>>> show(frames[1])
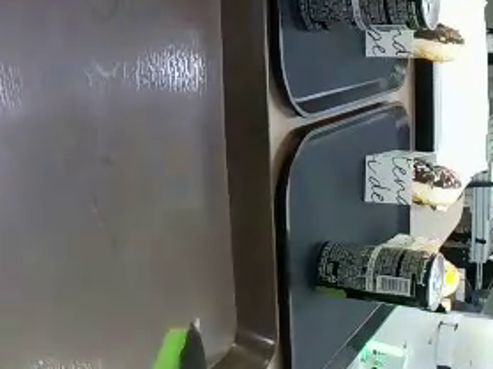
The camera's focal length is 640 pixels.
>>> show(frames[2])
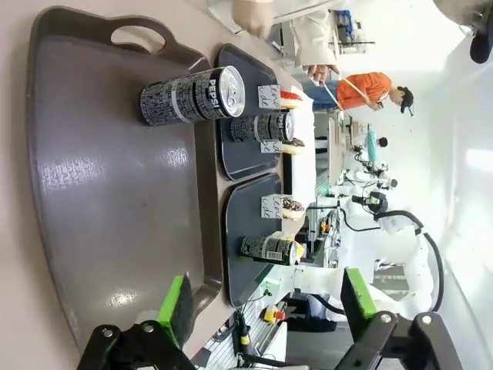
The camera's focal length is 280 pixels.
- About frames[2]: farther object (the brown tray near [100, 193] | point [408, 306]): point [408, 306]
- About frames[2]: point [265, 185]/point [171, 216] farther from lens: point [265, 185]
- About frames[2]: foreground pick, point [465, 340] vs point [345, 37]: point [465, 340]
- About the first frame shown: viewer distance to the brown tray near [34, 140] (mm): 297
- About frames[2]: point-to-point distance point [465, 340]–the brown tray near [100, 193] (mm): 3342
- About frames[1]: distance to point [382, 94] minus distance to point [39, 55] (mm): 423
